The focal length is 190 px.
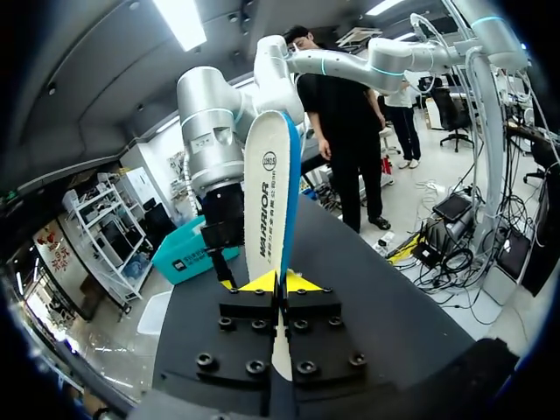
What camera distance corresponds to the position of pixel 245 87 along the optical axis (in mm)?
3621

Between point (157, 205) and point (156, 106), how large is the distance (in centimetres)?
248.7

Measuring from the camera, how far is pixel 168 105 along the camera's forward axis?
3.28 meters

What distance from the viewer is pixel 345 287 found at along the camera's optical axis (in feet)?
1.15

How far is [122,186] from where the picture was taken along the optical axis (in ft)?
8.78

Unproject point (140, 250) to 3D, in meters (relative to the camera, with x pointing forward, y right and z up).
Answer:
(2.659, -2.654, -0.844)

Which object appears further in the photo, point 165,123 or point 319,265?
point 165,123

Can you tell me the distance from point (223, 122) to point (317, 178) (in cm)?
223.4

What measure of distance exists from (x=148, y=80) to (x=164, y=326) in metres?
4.14

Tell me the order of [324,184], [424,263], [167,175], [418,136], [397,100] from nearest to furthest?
[424,263], [397,100], [324,184], [418,136], [167,175]

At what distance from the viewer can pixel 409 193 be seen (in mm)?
1604

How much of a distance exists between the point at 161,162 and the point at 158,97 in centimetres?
166.9

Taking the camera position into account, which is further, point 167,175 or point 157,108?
point 167,175

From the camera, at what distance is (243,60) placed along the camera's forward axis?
10.629 feet

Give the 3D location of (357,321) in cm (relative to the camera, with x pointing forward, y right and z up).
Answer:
(26.8, 13.8, -21.1)

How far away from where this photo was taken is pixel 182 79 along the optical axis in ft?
0.82

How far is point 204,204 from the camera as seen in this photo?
274mm

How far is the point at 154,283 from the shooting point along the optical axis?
7.428ft

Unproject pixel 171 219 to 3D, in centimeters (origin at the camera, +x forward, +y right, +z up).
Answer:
(313.5, -214.8, -26.0)

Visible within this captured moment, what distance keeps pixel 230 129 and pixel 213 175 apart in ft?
0.28

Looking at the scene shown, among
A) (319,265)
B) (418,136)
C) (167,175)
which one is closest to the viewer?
(319,265)

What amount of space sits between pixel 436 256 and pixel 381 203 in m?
0.71

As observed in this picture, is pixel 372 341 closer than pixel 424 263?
Yes
